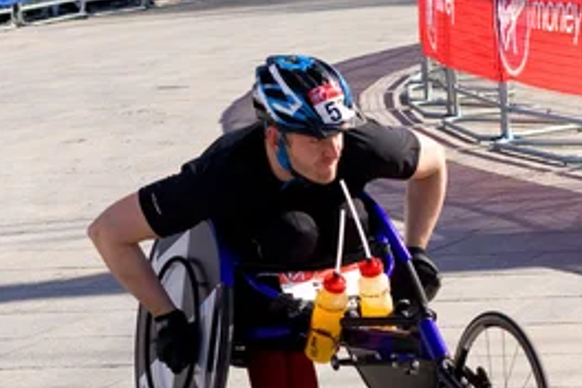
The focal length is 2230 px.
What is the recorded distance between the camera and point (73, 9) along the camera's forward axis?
1252 inches

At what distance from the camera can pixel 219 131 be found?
55.9 feet

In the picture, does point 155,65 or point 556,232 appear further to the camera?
point 155,65

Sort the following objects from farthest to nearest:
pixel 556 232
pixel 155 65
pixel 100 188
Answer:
pixel 155 65, pixel 100 188, pixel 556 232

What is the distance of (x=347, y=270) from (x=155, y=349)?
0.72 meters

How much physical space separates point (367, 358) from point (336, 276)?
282mm

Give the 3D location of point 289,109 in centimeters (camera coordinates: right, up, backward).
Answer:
(0, 26, -682)

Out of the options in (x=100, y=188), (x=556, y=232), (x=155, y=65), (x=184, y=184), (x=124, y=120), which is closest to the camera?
(x=184, y=184)

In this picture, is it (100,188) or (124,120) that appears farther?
(124,120)

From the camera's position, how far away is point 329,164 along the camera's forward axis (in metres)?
6.98

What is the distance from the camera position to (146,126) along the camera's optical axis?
17601mm

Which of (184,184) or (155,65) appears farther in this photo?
(155,65)

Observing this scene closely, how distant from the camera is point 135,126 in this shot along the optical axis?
17.7 meters

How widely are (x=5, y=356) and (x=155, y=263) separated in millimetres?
2112

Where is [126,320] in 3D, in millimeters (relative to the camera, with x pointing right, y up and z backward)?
(-765, -591, -10386)

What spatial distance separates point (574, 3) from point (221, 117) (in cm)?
461

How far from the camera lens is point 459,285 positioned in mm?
10589

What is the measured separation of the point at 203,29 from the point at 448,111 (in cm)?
1052

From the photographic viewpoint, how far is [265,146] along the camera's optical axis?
7167 mm

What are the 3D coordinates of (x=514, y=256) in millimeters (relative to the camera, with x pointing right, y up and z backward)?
(1135, -319, -11271)

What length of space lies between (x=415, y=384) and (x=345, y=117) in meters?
1.37

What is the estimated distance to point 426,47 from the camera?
17.7 meters

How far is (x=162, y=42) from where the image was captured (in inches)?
1026
